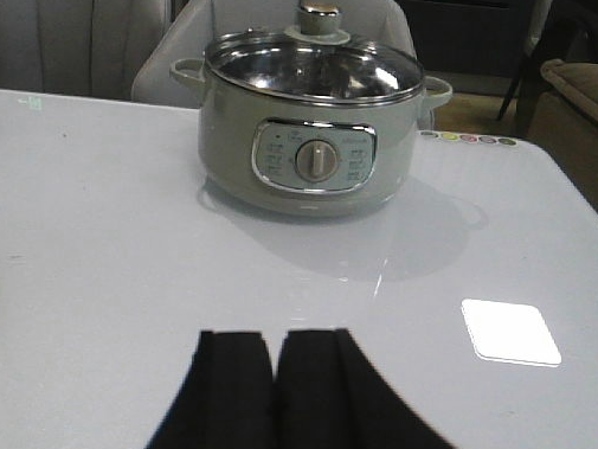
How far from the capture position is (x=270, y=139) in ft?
1.80

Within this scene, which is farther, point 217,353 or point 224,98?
point 224,98

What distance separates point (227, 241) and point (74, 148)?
0.874ft

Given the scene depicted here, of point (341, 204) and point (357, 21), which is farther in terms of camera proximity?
point (357, 21)

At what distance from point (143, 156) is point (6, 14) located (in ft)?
3.06

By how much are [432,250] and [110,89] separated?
3.678ft

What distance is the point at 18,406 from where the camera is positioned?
385 millimetres

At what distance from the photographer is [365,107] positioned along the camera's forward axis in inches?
21.51

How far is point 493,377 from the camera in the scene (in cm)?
46.0

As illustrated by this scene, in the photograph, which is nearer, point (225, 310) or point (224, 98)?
point (225, 310)

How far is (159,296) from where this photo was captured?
0.49 m

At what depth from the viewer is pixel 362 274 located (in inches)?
21.82

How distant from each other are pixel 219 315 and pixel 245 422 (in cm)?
40.0

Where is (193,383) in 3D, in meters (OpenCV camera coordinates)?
(-0.017, 0.026, 0.096)

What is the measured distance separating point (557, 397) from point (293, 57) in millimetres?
388

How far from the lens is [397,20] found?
94.0cm

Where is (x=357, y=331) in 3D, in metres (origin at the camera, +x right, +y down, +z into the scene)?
(0.047, 0.087, 0.483)

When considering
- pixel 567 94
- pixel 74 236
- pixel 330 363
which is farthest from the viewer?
pixel 567 94

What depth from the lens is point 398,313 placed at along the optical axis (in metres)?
0.51

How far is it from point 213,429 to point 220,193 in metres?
0.58

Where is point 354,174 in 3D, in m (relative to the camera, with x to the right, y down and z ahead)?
(0.054, -0.048, 0.570)

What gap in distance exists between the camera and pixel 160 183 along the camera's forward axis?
0.66 m

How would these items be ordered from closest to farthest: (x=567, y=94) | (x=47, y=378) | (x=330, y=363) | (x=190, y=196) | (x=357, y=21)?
(x=330, y=363)
(x=47, y=378)
(x=190, y=196)
(x=357, y=21)
(x=567, y=94)
